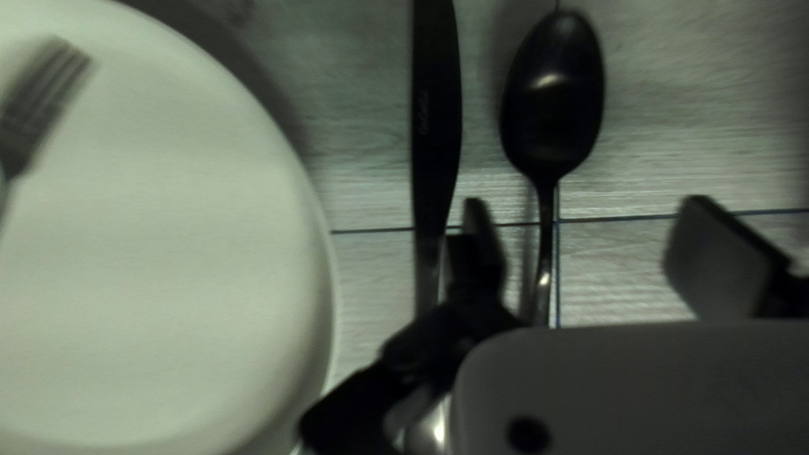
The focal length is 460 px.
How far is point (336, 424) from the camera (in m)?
0.093
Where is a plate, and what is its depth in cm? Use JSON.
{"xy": [169, 252], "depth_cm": 21.5}
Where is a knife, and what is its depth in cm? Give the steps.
Pixel: (436, 110)
Edges: (411, 157), (459, 157)
Apparent size = 459 - 411 = 48 px
Actual size ≈ 2.1 cm
Distance from the camera = focal length · actual size / apparent size = 460 · 2.1 / 48 = 20.1 cm
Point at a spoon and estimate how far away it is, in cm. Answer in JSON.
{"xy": [552, 92], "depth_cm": 17.4}
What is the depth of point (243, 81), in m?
0.201
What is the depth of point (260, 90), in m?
0.201
